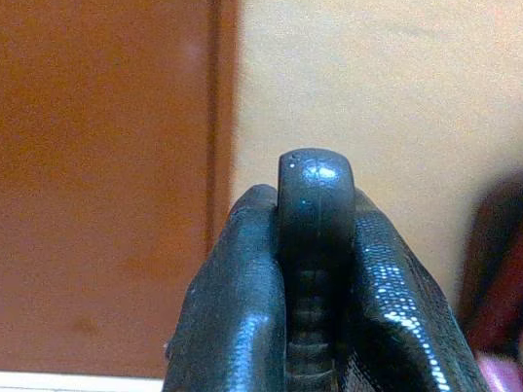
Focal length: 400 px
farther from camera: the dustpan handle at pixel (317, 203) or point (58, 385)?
point (58, 385)

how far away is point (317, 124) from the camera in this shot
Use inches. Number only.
25.1

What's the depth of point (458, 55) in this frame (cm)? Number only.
56.6

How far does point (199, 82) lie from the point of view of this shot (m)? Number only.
0.586

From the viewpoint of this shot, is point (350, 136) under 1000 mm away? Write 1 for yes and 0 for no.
1

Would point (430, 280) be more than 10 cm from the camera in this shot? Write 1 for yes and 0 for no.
0

